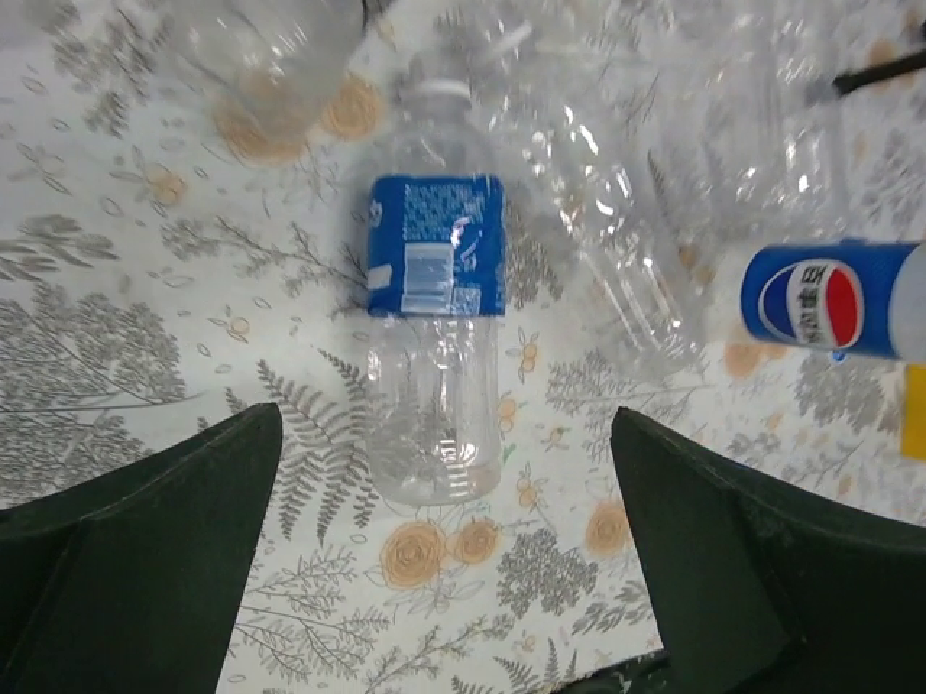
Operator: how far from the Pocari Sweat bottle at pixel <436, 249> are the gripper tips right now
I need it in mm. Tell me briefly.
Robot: The distance from the fingertips to the Pocari Sweat bottle at pixel <436, 249> is 115 millimetres.
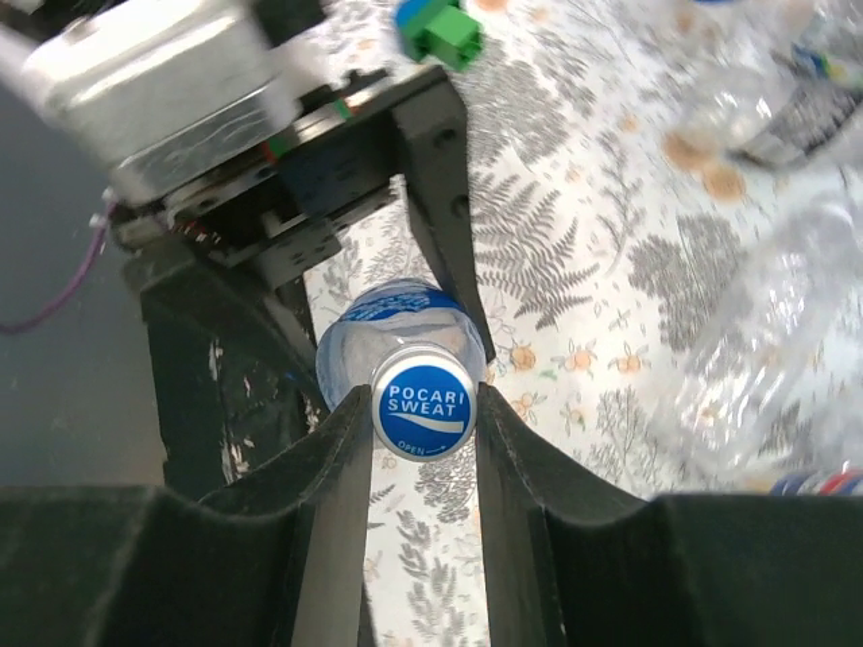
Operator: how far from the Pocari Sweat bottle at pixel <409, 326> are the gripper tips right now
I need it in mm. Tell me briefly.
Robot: The distance from the fingertips to the Pocari Sweat bottle at pixel <409, 326> is 47 millimetres.
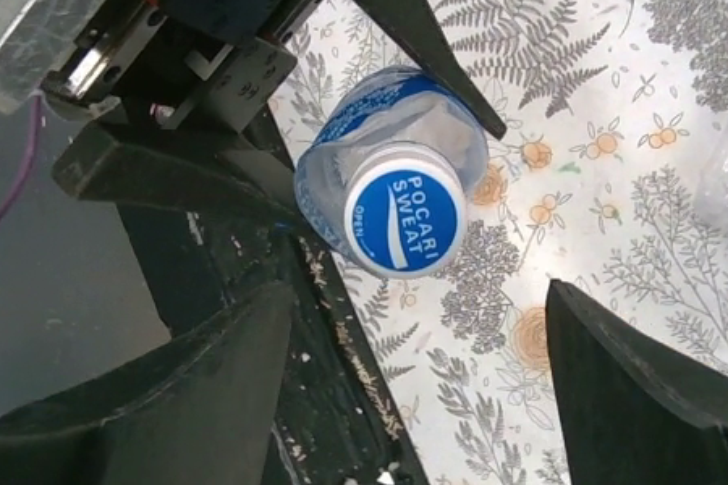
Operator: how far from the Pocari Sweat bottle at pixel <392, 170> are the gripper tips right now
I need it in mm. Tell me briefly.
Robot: The distance from the fingertips to the Pocari Sweat bottle at pixel <392, 170> is 30 millimetres.
